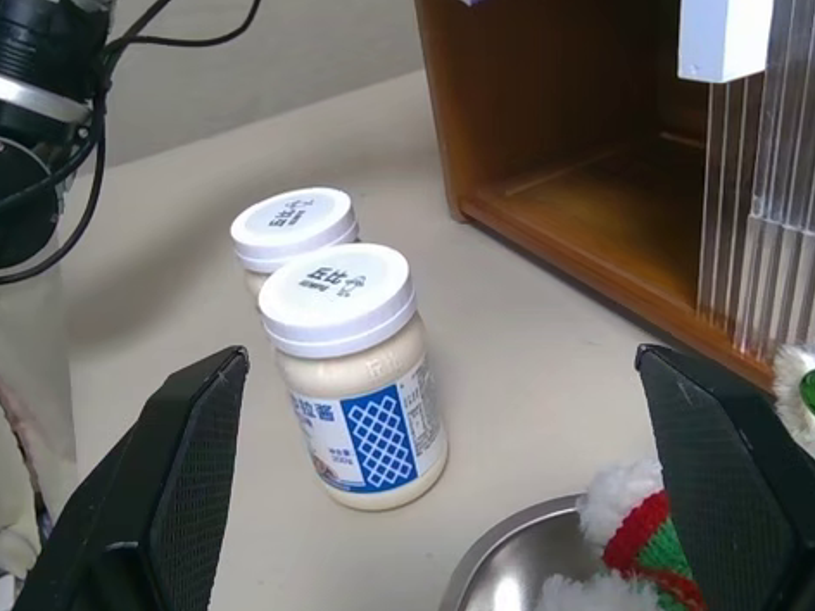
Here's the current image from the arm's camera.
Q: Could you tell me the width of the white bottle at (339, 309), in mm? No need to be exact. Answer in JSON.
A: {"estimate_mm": 52}
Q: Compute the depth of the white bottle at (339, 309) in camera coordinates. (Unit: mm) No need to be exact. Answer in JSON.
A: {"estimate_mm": 237}
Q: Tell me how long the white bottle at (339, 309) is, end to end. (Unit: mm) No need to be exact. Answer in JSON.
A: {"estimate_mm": 107}
